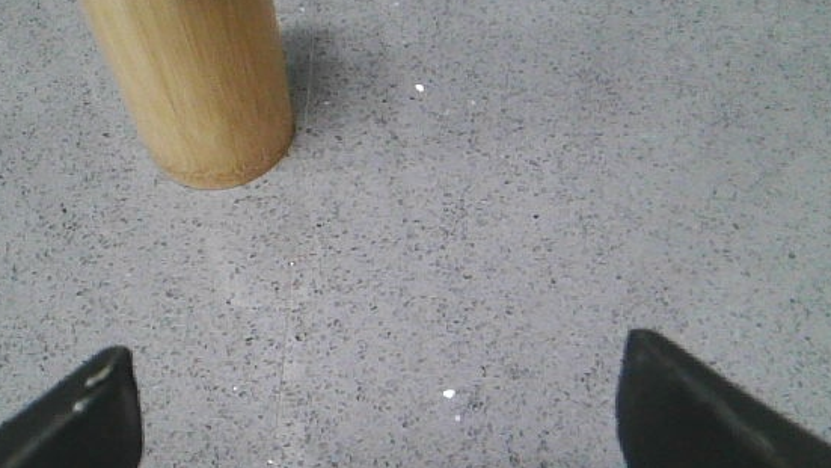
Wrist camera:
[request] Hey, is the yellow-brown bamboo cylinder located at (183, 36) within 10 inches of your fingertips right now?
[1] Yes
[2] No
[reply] 1
